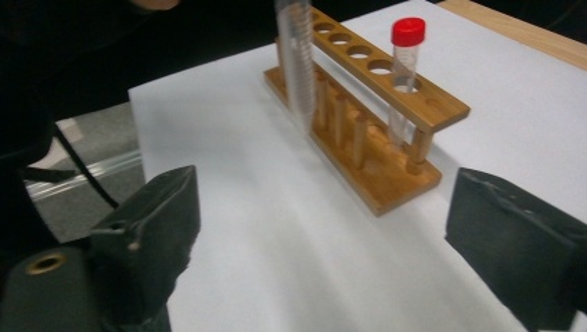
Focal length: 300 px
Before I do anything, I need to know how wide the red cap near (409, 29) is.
about 1.9 cm
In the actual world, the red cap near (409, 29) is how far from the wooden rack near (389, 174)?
about 11.9 cm
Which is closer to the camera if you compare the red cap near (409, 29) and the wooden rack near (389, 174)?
the red cap
